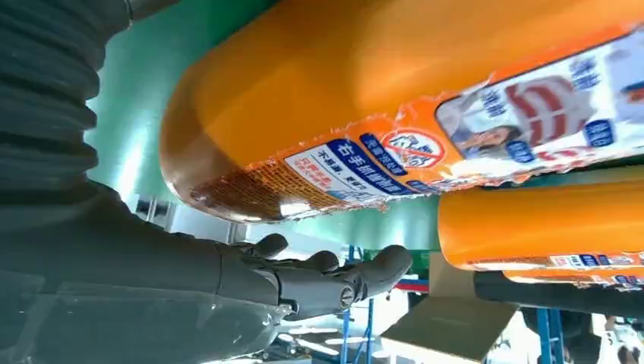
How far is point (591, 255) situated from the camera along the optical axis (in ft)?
0.72

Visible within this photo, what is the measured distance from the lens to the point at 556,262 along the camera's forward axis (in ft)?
0.78

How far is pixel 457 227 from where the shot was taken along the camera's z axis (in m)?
0.27

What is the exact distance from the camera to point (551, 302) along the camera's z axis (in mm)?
500

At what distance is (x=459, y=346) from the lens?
584 millimetres

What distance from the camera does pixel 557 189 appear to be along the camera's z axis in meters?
0.23

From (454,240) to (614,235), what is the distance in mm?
101

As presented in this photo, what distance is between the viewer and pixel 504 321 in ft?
2.04

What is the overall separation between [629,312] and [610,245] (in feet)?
1.15

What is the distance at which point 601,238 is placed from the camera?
20.8 centimetres

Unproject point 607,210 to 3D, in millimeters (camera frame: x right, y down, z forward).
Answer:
(178, 16, 203)

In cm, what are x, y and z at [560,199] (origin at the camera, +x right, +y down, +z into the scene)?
(16.5, 1.0, 22.5)

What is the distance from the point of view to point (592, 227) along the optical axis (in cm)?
20.9

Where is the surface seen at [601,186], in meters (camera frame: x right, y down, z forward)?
(0.184, 0.001, 0.214)
